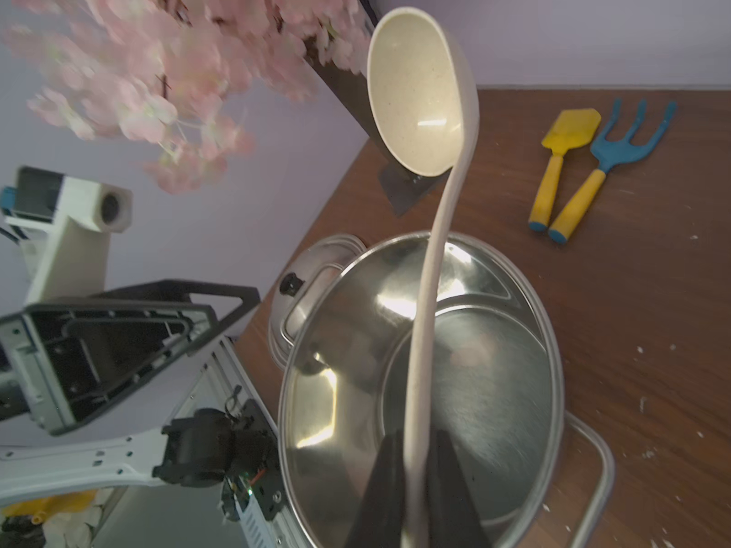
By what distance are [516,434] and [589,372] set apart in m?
0.101

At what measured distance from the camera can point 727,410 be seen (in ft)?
0.759

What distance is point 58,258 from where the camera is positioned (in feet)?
0.720

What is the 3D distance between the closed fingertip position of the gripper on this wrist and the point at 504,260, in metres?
0.177

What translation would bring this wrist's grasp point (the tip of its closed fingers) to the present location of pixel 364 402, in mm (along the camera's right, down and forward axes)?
(-10, 99, 290)

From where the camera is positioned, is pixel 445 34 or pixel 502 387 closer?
pixel 445 34

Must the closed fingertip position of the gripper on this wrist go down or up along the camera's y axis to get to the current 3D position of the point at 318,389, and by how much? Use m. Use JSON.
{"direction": "down", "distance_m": 0.072}

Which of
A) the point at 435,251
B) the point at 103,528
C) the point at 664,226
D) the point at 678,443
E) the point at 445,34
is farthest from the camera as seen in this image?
the point at 103,528

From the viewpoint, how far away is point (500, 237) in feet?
1.392

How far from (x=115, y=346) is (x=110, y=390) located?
2.4 centimetres

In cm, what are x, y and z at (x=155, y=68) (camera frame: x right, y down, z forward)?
(-14.9, -13.7, 24.0)

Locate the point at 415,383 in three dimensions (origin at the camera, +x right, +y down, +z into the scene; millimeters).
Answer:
(15, 30, 89)

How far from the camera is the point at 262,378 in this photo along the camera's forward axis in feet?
2.114

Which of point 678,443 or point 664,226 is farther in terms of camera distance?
point 664,226

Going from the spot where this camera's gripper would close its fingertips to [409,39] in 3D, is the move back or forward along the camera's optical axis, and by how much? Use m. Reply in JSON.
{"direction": "forward", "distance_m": 0.063}

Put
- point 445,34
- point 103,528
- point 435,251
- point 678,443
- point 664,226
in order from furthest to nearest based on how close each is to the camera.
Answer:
point 103,528
point 664,226
point 678,443
point 445,34
point 435,251

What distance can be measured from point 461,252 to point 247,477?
18.88 inches

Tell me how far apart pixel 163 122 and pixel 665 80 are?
0.595 meters

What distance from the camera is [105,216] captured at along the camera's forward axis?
243 mm

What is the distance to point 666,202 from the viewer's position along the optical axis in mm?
316

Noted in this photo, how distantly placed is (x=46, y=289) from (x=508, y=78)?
67.3 cm

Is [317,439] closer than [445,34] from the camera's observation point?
No

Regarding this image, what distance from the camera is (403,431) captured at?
8.9 centimetres

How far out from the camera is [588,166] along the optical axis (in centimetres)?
38.7

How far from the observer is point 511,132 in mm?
485

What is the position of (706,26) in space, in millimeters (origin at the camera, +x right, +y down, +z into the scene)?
(403, -274, 319)

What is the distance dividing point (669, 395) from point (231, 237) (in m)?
0.739
